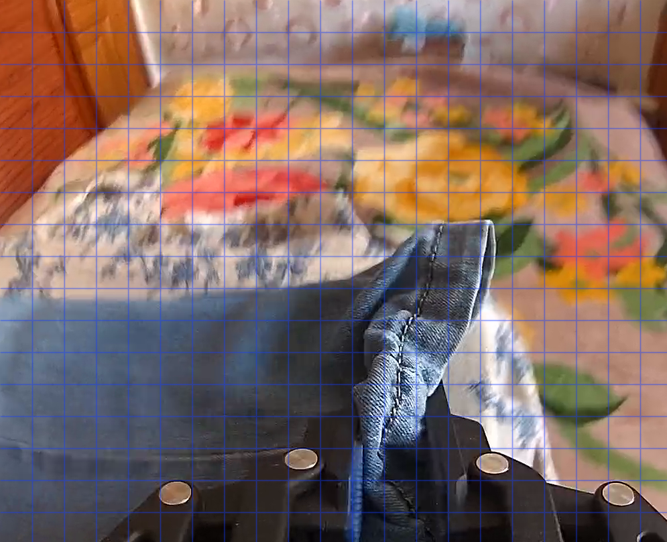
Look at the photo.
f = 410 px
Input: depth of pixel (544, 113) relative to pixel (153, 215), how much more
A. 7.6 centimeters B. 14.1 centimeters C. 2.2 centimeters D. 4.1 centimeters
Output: B.
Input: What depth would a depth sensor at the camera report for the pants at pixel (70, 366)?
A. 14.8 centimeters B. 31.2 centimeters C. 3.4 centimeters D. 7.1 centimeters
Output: A.
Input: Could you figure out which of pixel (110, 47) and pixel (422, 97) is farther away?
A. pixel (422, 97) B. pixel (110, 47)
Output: B.
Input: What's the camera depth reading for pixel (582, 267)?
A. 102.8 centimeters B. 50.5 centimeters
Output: B.
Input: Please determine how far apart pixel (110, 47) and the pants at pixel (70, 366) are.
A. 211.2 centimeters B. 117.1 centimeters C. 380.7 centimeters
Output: A.
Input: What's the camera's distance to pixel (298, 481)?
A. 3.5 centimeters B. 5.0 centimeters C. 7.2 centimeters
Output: C.
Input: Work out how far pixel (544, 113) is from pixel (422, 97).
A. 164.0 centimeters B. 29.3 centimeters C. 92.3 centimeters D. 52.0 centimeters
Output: B.
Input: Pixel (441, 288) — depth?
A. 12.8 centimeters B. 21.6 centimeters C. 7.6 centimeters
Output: A.
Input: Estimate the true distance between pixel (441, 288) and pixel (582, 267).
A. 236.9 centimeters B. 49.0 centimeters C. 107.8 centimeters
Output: B.
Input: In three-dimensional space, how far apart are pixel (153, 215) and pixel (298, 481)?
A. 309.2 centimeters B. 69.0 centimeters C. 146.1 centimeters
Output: B.
